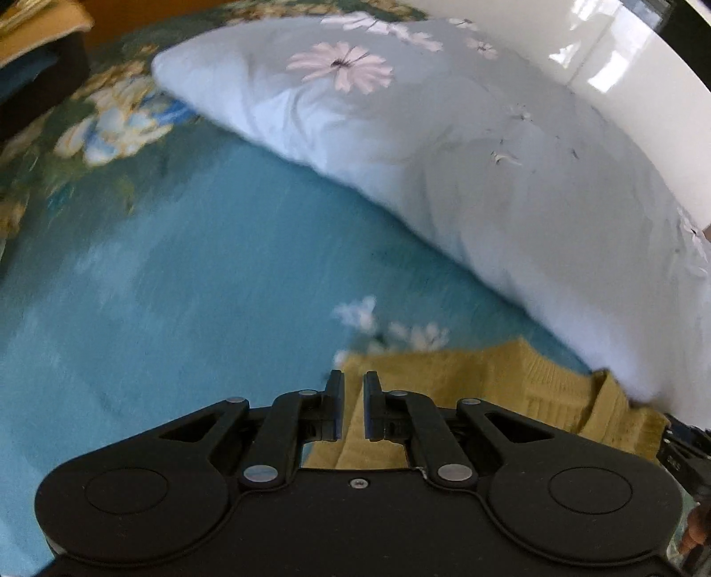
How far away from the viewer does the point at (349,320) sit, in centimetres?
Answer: 22.9 cm
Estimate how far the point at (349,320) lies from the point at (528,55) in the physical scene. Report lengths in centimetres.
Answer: 149.9 cm
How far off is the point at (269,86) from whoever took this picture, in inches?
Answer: 9.9 in
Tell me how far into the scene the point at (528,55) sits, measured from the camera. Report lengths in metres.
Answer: 1.006 m
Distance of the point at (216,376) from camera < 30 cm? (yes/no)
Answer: Yes
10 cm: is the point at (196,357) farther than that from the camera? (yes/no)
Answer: Yes
